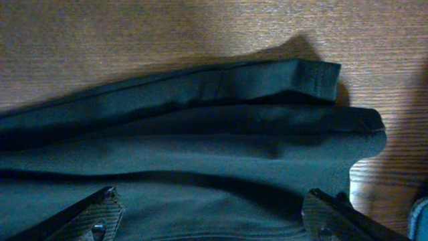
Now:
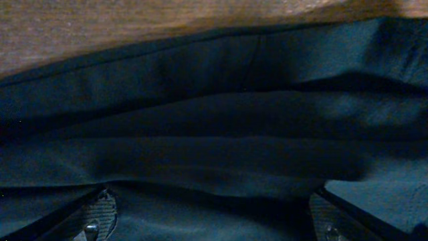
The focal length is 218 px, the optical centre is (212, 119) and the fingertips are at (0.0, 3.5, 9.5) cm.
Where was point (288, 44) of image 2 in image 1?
[242, 75]
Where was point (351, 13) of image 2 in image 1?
[284, 53]
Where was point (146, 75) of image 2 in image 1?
[150, 97]
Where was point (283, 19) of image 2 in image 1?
[240, 57]
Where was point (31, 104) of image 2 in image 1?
[76, 115]
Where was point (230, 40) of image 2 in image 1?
[204, 74]
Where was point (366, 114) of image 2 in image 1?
[290, 118]
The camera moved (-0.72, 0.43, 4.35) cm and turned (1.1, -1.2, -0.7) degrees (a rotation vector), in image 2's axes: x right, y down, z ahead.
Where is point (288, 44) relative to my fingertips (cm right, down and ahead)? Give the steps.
In image 1: (242, 75)
Lens distortion: small
Corrected for the turn = (242, 75) rotated by (-1.1, 1.2, 0.7) degrees = (247, 80)
Disparity in x = 247 - 288 = -41 px
Pixels from centre = 247 - 212 = 35 px
Depth = (focal length · move right - pixels from centre · move ahead) / disparity = (218 · (-0.72) - 35 · 4.35) / (-41) = (-156.96 - 152.25) / (-41) = -309.21 / (-41) = 7.5 cm
Right of the camera = (x - centre x) · depth / focal length = (288 - 212) · 7.5 / 218 = 2.6 cm
Down from the camera = (y - centre y) · depth / focal length = (44 - 119) · 7.5 / 218 = -2.6 cm
From the fingertips = (right, down, depth) - fingertips = (2.6, -2.6, 7.5) - (0.0, 3.5, 9.5) = (2.6, -6.1, -2.0) cm
Is that point where the fingertips would close? no
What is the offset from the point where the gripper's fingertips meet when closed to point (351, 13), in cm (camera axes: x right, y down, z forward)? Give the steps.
In image 1: (284, 53)
Lens distortion: small
Corrected for the turn = (284, 53) rotated by (-1.1, 1.2, 0.7) degrees = (289, 58)
Disparity in x = 289 - 351 = -62 px
Pixels from centre = 289 - 212 = 77 px
Depth = (focal length · move right - pixels from centre · move ahead) / disparity = (218 · (-0.72) - 77 · 4.35) / (-62) = (-156.96 - 334.95) / (-62) = -491.91 / (-62) = 7.9 cm
Right of the camera = (x - centre x) · depth / focal length = (351 - 212) · 7.9 / 218 = 5.0 cm
Down from the camera = (y - centre y) · depth / focal length = (13 - 119) · 7.9 / 218 = -3.8 cm
From the fingertips = (right, down, depth) - fingertips = (5.0, -3.8, 7.9) - (0.0, 3.5, 9.5) = (5.0, -7.3, -1.6) cm
Is that point where the fingertips would close? no
